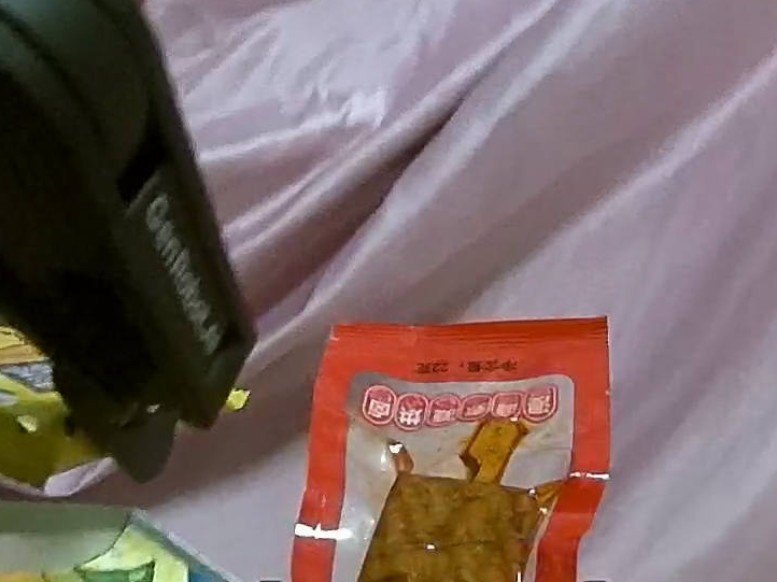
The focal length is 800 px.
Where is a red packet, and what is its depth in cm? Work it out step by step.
Location: (456, 468)
Opposite edges: (298, 522), (577, 545)
Size in the image = √((577 − 298)² + (545 − 522)²) = 280 px
True size ≈ 5.5 cm
Distance = focal length × true size ÷ size in the image = 800 × 5.5 ÷ 280 = 15.7 cm
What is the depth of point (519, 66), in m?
0.443
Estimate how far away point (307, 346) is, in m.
0.444
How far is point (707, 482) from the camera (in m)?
0.467
